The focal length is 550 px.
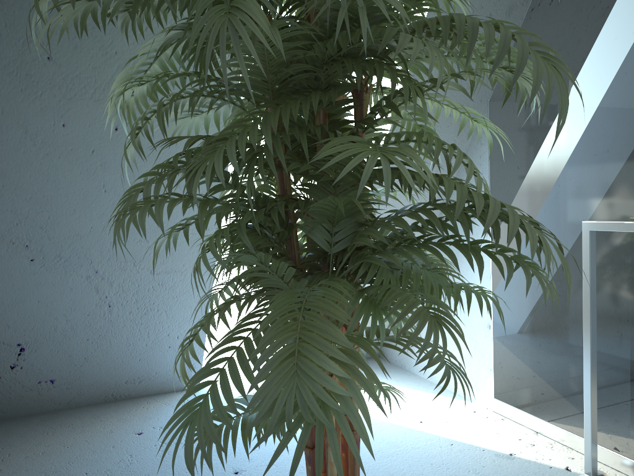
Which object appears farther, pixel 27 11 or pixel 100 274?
pixel 100 274

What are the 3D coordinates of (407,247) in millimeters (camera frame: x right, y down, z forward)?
(154, 16, 936)

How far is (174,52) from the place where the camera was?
4.22ft

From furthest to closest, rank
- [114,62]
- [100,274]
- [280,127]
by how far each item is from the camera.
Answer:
[100,274] > [114,62] > [280,127]

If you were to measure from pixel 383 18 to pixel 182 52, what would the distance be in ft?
1.61

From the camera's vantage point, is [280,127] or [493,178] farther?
[493,178]

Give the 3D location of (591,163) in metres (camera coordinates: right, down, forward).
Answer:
(0.95, -0.26, 1.91)

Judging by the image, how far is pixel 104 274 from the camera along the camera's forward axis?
2238 mm

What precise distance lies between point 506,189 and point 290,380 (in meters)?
1.84

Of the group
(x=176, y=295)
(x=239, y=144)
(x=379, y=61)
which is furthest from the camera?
(x=176, y=295)

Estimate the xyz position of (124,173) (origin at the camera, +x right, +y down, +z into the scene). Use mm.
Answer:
(-693, -233, 1978)

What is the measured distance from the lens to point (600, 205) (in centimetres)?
189

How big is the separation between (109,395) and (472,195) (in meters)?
2.40

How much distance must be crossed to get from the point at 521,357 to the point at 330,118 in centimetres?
160

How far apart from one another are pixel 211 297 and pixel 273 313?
0.48m

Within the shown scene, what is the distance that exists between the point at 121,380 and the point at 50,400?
0.32m

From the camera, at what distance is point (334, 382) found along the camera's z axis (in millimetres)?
684

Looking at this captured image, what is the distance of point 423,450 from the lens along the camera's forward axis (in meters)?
2.10

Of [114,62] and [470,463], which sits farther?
[470,463]

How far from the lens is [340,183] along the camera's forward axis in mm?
1064

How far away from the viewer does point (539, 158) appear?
2119 mm

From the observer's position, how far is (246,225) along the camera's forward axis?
1094 mm

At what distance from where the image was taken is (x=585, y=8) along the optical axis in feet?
6.21
